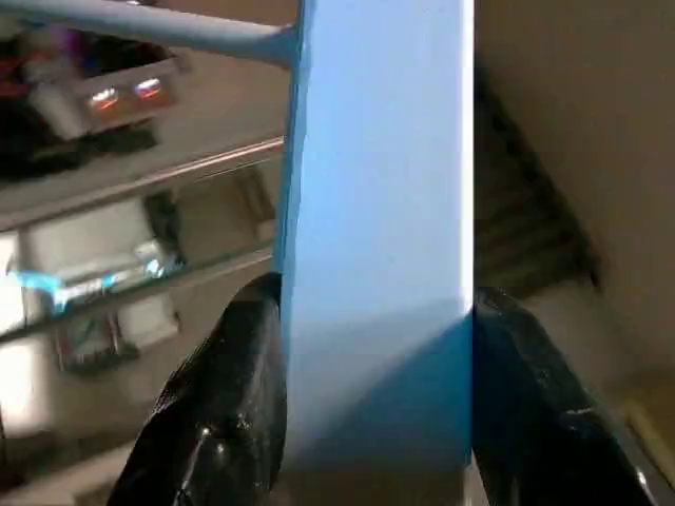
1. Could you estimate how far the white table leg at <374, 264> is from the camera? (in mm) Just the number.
92
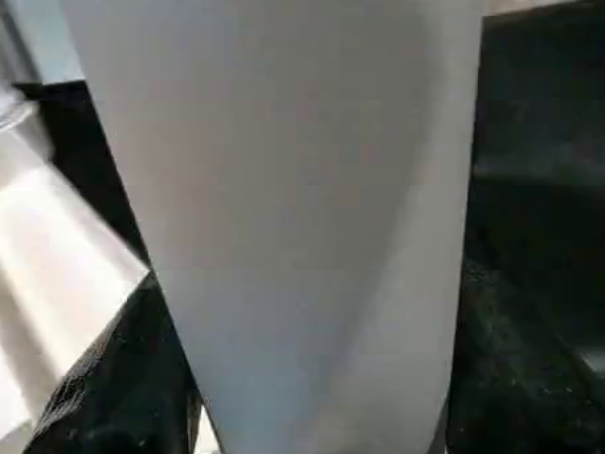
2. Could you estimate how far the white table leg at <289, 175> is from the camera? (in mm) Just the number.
50
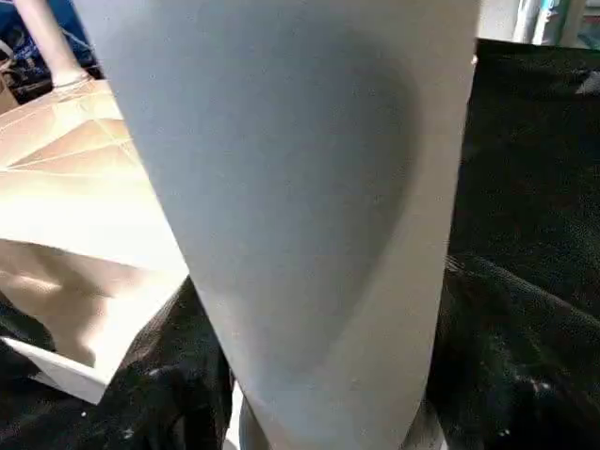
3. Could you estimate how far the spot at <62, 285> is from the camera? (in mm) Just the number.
228
